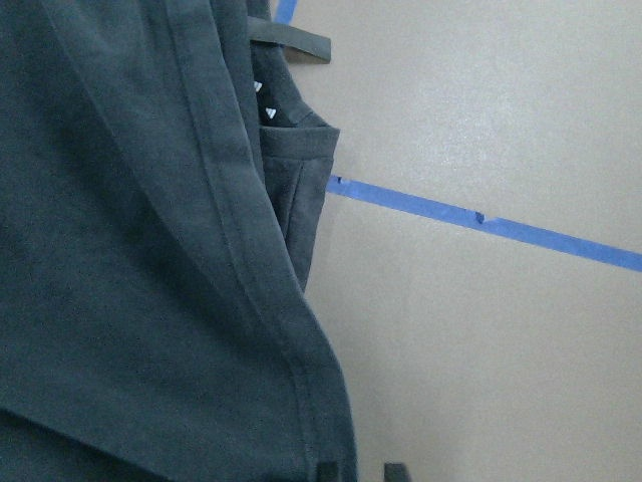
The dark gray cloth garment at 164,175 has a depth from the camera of twenty-two centimetres.
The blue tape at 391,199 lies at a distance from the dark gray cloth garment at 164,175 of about eleven centimetres.
